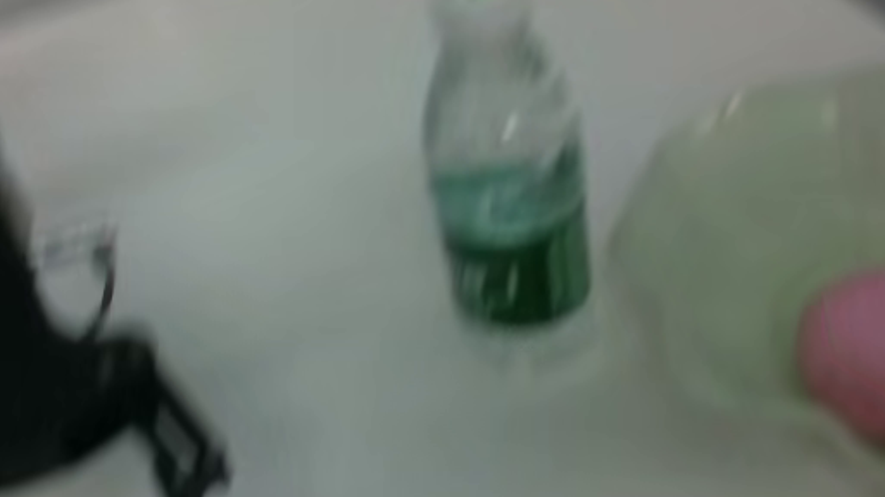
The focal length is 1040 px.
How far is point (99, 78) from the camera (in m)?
0.674
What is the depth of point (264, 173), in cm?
57.4
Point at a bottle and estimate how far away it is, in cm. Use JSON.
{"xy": [504, 144], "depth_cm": 36.3}
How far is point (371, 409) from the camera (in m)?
0.447
